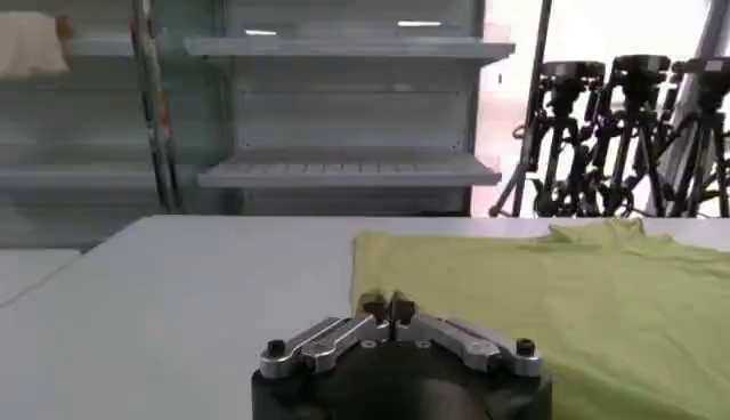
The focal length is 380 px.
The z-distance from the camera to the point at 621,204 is 52 in.
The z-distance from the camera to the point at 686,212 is 52 in.
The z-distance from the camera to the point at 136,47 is 34 in.
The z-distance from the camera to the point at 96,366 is 12 in.
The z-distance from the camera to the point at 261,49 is 40 in.
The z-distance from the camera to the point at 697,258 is 19 in.
